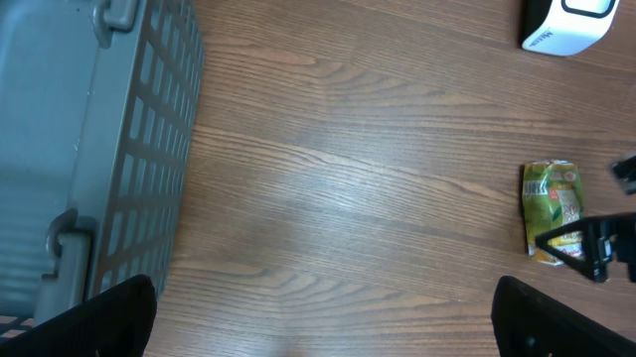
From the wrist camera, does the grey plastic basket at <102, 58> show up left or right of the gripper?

Left.

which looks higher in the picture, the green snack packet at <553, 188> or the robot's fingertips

The green snack packet at <553, 188>.

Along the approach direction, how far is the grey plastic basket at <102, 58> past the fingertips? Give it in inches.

Approximately 4.4 in.

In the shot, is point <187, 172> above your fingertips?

Yes.

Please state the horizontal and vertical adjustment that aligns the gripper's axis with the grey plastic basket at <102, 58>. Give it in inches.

Left 4.6 in; up 2.2 in.

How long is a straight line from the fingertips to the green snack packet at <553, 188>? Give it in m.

Approximately 0.448 m.

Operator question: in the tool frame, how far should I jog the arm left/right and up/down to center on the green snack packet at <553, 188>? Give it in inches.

Right 12.1 in; down 4.9 in.

